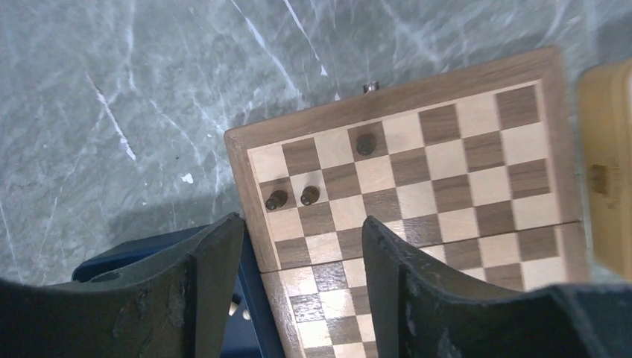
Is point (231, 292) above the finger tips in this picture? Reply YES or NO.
NO
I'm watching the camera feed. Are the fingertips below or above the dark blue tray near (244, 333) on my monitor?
above
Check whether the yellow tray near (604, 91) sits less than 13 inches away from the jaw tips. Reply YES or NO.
YES
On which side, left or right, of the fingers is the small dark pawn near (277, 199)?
left
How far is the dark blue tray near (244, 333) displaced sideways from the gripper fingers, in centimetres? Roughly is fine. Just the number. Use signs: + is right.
-7
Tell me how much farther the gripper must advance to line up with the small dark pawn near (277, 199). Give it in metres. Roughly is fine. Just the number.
0.09
